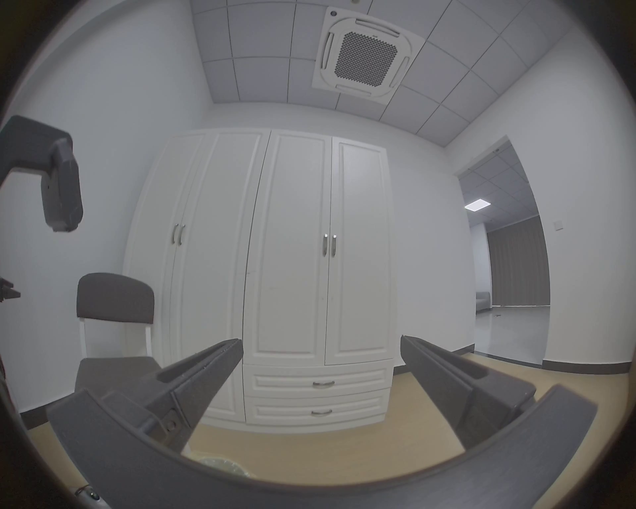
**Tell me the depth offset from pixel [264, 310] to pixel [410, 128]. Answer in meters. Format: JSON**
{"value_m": 1.17}

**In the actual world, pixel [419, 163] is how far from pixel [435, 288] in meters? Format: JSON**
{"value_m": 1.57}

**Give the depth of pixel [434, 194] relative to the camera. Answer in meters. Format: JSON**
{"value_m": 1.81}

